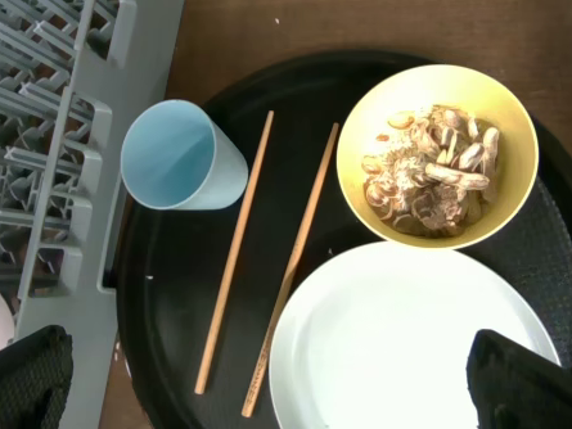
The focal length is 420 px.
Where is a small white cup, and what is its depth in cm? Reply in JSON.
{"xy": [184, 170], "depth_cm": 35.1}
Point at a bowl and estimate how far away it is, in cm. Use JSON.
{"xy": [435, 84], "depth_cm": 28.2}
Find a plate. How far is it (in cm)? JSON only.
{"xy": [390, 308], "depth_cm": 29.9}
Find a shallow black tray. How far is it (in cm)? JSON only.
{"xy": [552, 251], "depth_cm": 27.1}
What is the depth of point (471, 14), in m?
0.32
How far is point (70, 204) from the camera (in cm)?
33.3
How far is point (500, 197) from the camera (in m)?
0.27
